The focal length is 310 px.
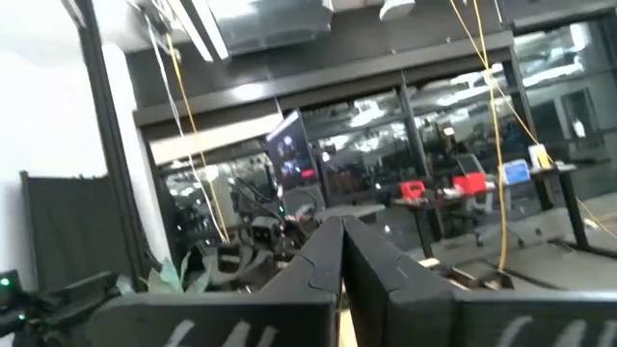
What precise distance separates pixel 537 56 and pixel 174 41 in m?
4.222

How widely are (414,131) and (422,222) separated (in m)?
1.197

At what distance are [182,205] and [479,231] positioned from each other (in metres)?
3.423

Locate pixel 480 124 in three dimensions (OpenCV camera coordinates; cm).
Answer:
(200.5, -59.7, 380.9)

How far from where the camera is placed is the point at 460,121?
3795 millimetres

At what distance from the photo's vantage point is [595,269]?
240.0 centimetres

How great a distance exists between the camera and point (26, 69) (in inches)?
100.23

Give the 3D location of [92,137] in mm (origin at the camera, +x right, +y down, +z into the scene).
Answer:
(-2115, -345, 2942)

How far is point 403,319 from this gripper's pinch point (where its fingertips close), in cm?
5.7

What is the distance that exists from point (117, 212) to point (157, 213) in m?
2.802

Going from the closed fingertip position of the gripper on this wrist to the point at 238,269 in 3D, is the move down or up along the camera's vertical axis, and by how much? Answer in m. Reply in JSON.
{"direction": "down", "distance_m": 0.172}

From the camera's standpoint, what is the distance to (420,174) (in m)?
3.773

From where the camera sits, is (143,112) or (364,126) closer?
(143,112)

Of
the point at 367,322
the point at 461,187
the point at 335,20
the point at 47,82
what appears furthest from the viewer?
the point at 335,20

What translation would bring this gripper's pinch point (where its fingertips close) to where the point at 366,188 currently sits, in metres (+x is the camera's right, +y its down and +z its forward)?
(0.592, 0.153, 3.612)

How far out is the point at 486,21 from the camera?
3.672m

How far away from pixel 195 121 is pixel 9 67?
4.846 ft

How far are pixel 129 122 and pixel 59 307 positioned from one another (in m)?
2.915

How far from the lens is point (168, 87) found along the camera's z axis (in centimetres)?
331.7

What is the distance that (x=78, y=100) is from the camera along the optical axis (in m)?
2.921

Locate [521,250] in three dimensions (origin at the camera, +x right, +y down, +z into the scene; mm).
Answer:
(2084, 775, 3167)

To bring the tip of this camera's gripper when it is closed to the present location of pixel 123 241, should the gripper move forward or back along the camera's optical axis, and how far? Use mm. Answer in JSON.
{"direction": "forward", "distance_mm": 600}

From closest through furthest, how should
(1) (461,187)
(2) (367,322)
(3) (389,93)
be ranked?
(2) (367,322)
(1) (461,187)
(3) (389,93)

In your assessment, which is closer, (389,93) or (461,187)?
(461,187)

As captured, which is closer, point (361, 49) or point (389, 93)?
point (361, 49)

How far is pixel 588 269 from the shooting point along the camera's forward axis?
7.943 feet

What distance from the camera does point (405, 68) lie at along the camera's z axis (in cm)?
361.5
